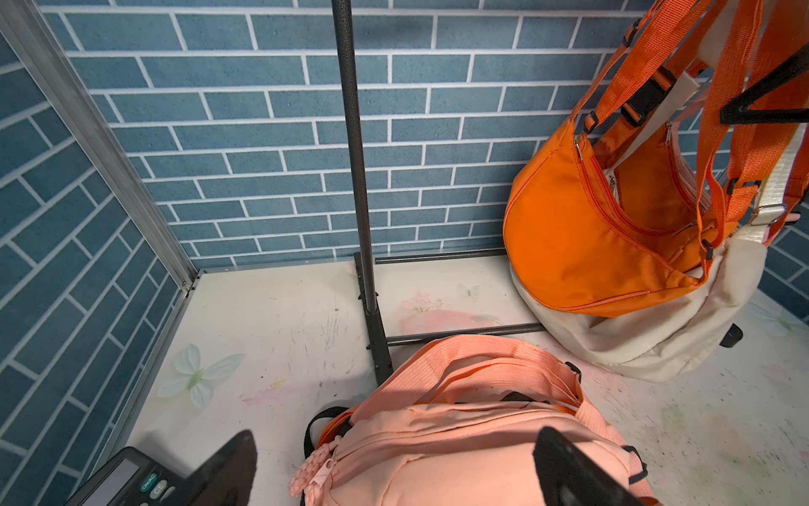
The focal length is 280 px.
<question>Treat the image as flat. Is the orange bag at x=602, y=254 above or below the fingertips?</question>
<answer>above</answer>
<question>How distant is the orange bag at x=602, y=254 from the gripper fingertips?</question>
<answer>17.2 in</answer>
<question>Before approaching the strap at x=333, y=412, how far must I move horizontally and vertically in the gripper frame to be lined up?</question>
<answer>left by 3.3 in / down by 9.6 in</answer>
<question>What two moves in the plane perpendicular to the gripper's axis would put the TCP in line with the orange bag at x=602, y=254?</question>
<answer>right by 11.7 in / down by 3.0 in</answer>
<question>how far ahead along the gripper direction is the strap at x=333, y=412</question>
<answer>7.8 in</answer>
